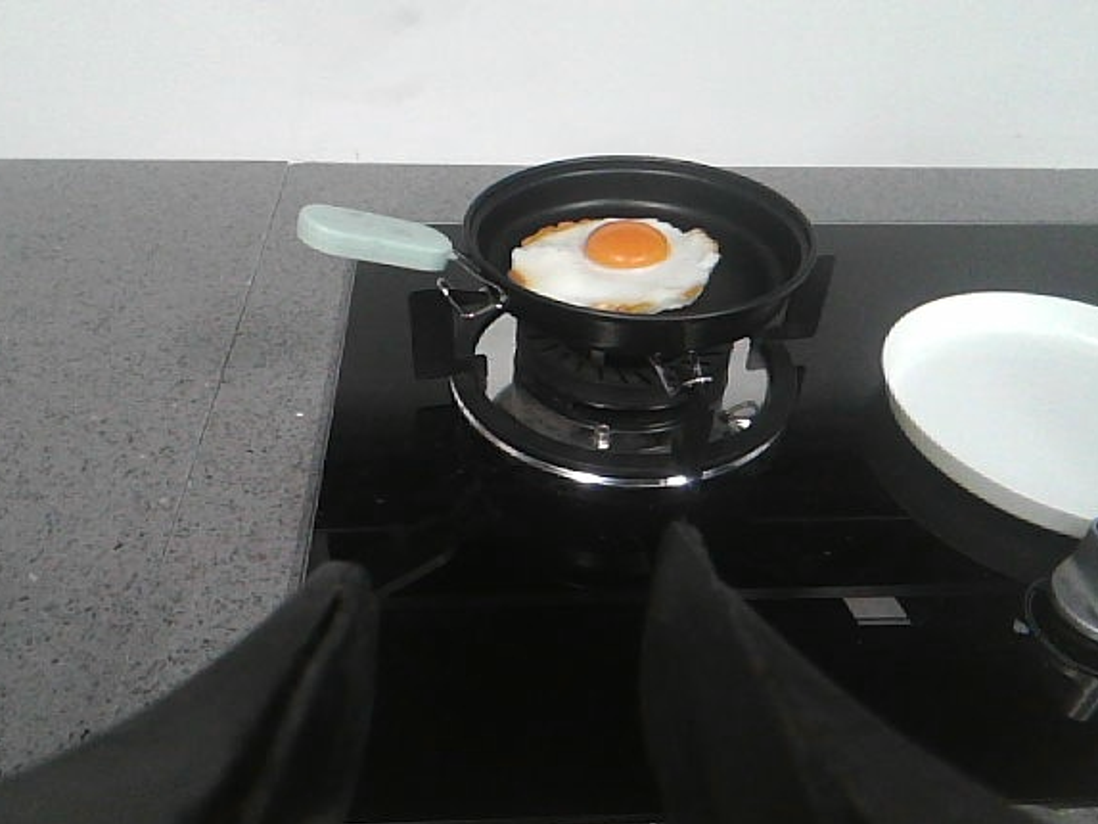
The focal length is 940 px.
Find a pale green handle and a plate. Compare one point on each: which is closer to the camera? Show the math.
Pale green handle: at (338, 230), depth ≈ 37.1 cm
Plate: at (1014, 388), depth ≈ 48.5 cm
Depths: 37.1 < 48.5
Closer: pale green handle
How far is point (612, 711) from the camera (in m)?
0.339
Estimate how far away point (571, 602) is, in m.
0.376
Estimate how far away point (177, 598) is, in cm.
37.7
